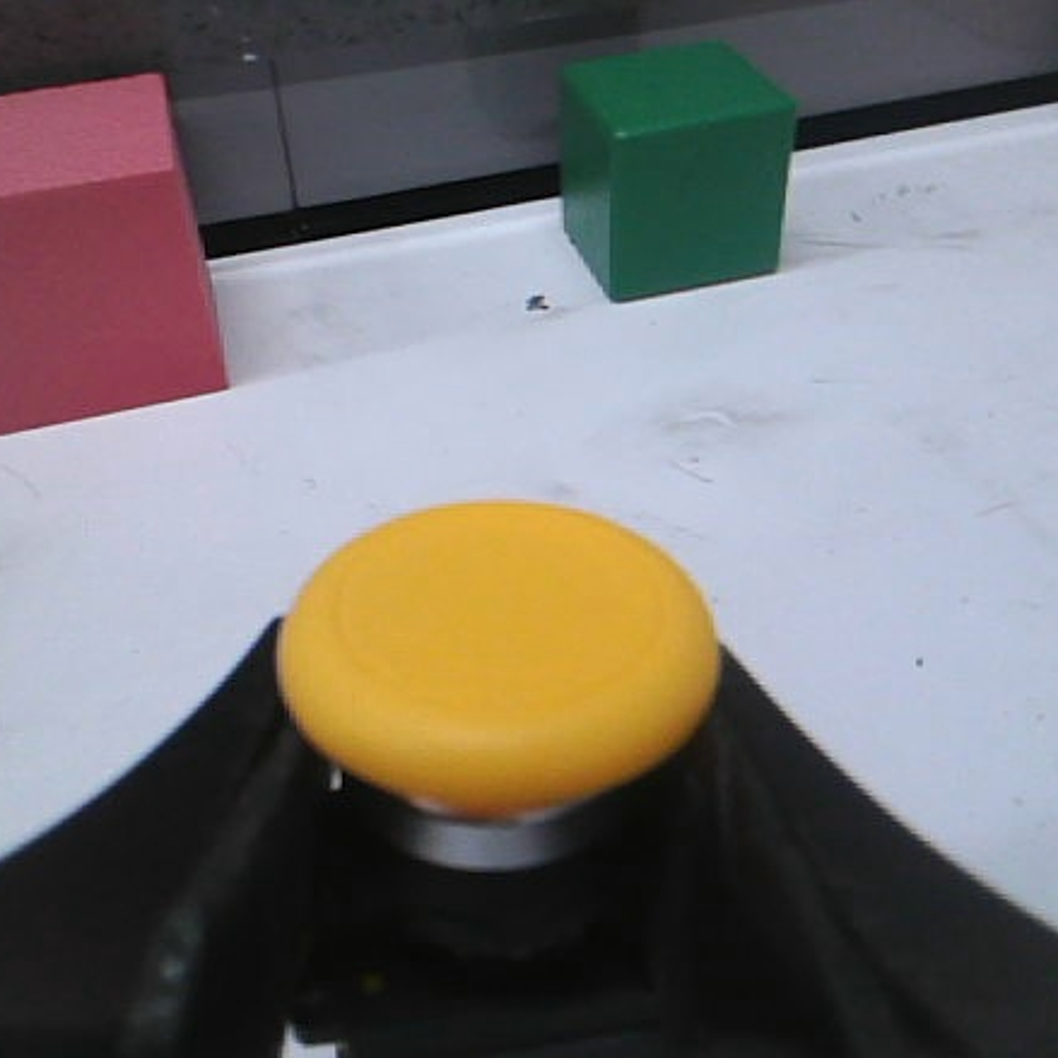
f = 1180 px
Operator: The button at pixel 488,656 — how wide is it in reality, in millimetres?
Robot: around 38 millimetres
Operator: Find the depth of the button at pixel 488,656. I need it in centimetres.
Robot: around 9.8 centimetres
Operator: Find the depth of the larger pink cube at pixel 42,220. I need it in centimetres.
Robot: around 25.5 centimetres
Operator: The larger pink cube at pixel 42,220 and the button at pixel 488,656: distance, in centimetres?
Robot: around 19.6 centimetres
